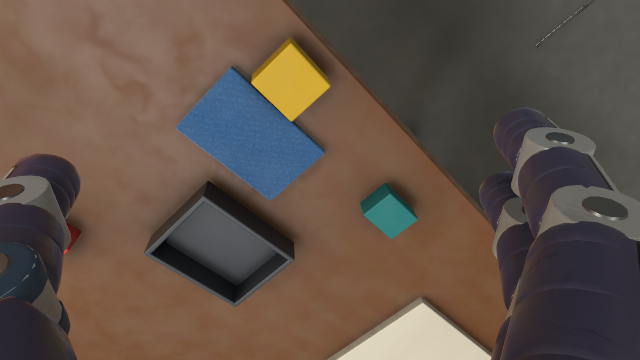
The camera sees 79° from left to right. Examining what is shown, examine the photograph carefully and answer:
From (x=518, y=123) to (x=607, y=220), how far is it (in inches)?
2.04

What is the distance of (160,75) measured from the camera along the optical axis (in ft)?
1.125

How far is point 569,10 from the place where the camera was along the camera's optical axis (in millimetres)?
1102

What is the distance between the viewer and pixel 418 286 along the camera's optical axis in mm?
510

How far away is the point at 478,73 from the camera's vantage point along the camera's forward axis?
1.173 m

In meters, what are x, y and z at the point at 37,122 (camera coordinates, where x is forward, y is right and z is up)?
(0.354, -0.256, 0.052)

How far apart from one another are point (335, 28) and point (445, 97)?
402 millimetres

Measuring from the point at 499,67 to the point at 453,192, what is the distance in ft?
2.952

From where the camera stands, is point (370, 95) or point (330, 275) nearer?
point (370, 95)

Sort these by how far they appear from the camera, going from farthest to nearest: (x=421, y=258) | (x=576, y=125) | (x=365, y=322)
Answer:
1. (x=576, y=125)
2. (x=365, y=322)
3. (x=421, y=258)

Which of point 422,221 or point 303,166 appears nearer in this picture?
point 303,166

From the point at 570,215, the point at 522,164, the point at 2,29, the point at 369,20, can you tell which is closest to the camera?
the point at 570,215

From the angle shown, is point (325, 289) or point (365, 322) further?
point (365, 322)

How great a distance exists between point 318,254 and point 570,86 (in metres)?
1.154

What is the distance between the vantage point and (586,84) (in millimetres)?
1223

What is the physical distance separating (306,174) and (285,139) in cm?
5.0

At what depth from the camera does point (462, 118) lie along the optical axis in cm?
124.5

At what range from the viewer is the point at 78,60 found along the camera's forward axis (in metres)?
0.330

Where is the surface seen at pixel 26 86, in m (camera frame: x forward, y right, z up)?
(0.337, -0.253, 0.081)

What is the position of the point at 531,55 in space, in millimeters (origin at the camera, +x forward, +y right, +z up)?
(1159, 627, 369)

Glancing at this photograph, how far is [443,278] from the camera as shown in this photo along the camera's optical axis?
19.94 inches

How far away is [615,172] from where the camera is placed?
1411mm

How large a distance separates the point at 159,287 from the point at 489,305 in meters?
0.437
